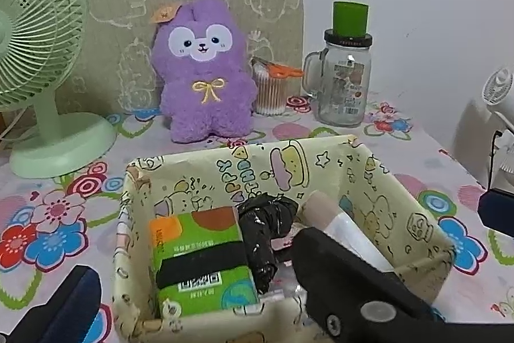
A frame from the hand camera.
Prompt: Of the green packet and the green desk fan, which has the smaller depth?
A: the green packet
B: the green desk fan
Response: A: the green packet

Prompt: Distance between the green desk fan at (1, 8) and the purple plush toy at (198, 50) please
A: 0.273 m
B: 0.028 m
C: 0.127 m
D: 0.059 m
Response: A: 0.273 m

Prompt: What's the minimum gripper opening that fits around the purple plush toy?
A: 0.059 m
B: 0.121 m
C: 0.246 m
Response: B: 0.121 m

